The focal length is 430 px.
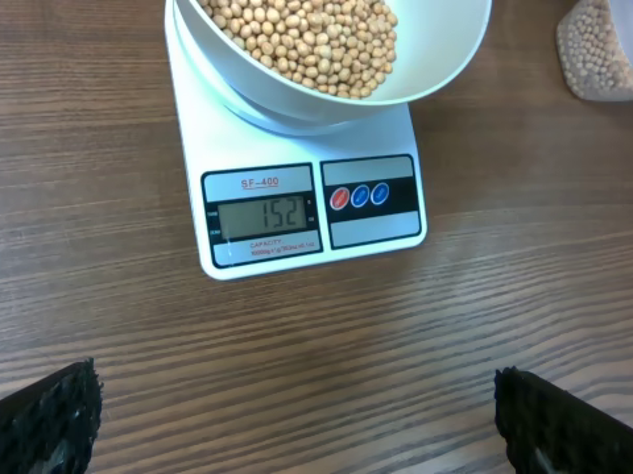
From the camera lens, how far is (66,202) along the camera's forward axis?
0.768ft

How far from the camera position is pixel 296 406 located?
0.858 feet

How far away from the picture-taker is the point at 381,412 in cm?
28.0

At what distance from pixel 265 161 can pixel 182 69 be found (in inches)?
2.74

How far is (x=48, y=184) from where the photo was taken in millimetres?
232

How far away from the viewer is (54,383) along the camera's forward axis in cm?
7.9

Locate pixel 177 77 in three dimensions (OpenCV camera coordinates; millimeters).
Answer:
(-79, -91, 242)

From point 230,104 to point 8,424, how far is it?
20.1 cm

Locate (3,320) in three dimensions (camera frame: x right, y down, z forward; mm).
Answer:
(-162, 43, 216)

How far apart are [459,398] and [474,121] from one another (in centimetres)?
20.9

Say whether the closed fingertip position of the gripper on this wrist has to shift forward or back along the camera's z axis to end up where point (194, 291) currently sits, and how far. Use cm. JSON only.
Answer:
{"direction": "forward", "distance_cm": 15.6}

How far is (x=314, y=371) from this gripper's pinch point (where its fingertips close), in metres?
0.181

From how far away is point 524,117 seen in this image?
35.8 cm

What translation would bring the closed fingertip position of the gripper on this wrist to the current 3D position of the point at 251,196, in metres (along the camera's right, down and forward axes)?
(-0.036, -0.057, 0.155)

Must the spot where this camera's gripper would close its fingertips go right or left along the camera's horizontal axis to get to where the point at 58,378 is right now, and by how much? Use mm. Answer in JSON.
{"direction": "left", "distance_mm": 47}

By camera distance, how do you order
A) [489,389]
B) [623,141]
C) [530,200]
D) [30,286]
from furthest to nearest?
1. [623,141]
2. [530,200]
3. [489,389]
4. [30,286]

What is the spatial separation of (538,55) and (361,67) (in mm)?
218

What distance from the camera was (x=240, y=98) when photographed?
0.231 meters

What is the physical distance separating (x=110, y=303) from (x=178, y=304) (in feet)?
0.120

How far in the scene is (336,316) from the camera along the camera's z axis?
0.913 feet

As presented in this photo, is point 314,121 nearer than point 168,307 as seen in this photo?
Yes

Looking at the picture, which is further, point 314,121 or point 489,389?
point 489,389

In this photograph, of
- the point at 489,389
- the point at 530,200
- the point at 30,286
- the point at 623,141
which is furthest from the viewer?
the point at 623,141

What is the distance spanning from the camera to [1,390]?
21.2cm

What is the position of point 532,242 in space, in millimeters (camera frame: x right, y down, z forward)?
(171, 5, 342)

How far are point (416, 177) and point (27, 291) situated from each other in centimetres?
24.1

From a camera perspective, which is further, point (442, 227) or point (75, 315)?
point (442, 227)
